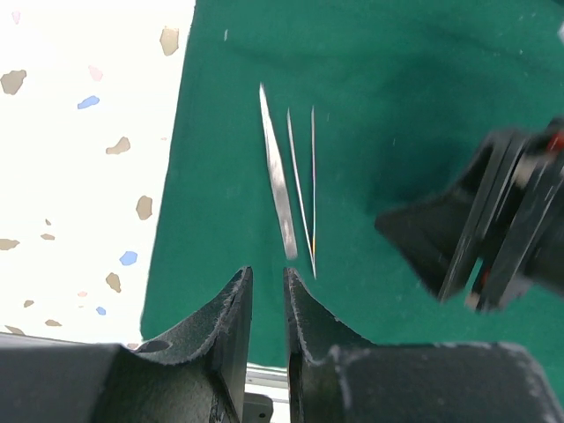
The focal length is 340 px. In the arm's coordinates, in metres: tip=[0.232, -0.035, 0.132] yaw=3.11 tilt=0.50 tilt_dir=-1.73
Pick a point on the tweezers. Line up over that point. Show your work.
Tweezers: at (273, 153)
Going straight down, the gripper lands at: (263, 193)
Gap right in the picture: about 0.007 m
Gap up in the picture: about 0.029 m
Picture right, in the arm's axes = (cos(yaw), sin(yaw)) = (cos(3.11), sin(3.11)) = (-1.000, 0.032)
Picture up, in the arm's axes = (-sin(yaw), cos(yaw)) = (-0.032, -1.000)
Move = gap right * picture right + gap up * picture up = 0.007 * (-1.000, 0.032) + 0.029 * (-0.032, -1.000) = (-0.008, -0.029) m
New position = tip + move = (0.232, -0.035) + (-0.008, -0.029) = (0.224, -0.064) m
Length of the move = sqrt((-0.008)^2 + (-0.029)^2) = 0.030 m
Already lined up (within 0.02 m)? 0.030 >= 0.02, so no
